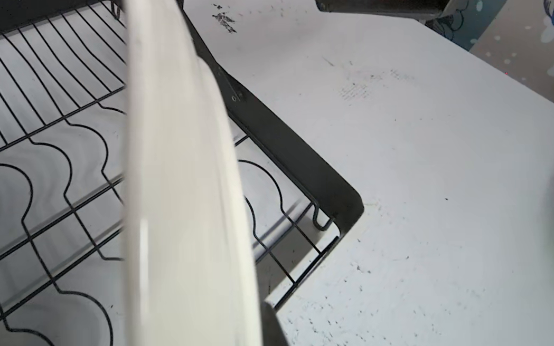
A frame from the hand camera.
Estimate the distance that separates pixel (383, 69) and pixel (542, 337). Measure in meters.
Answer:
About 0.318 m apart.
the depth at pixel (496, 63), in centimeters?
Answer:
That's 65.0 cm.
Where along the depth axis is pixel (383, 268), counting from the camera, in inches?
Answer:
The camera is 14.3 in from pixel (383, 268).
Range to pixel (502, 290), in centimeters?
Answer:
38.5 cm or so.
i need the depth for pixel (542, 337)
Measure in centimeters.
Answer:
37.1 cm.
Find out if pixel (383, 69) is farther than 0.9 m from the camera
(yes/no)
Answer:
no
